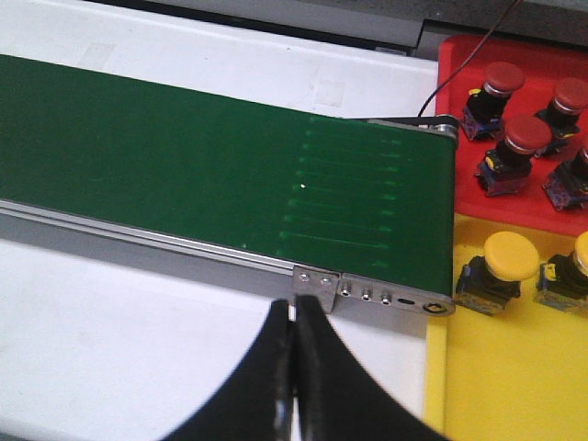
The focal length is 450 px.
> Suppose the red tray at pixel [514, 197] and a cup placed at the exact middle of the image trade positions. Which way does the red tray at pixel [514, 197] travel, right or left?
Options: right | left
left
> If the arm reached for the image centre instead of the red tray at pixel [514, 197], which way would it need to shift to reach the red tray at pixel [514, 197], right or left?
Options: right | left
right
